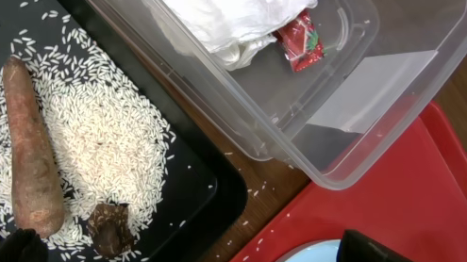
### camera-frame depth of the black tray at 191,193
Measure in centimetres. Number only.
26.6

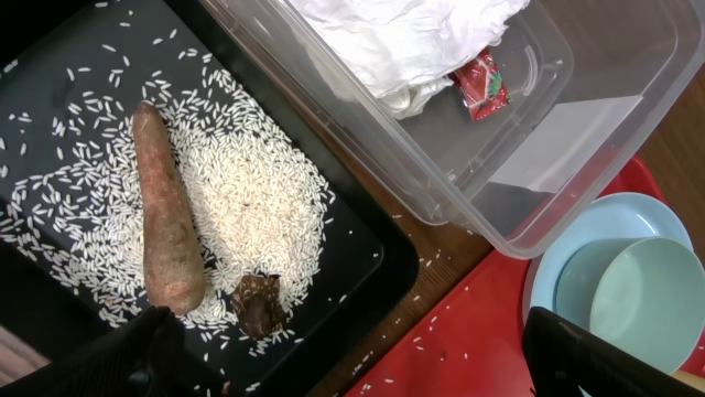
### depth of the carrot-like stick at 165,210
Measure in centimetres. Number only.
20.9

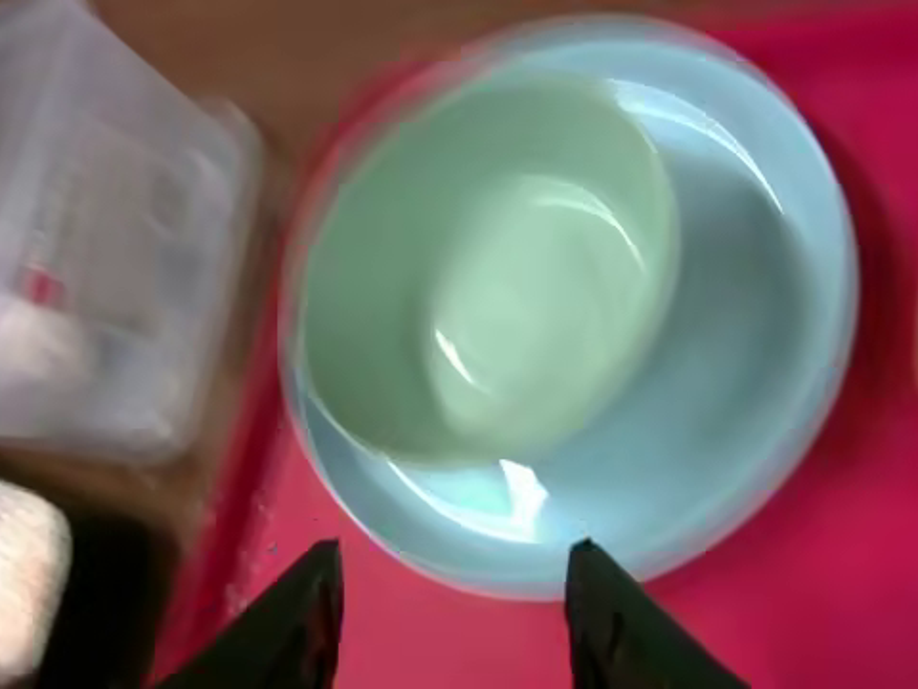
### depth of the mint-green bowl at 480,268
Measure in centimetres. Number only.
22.5

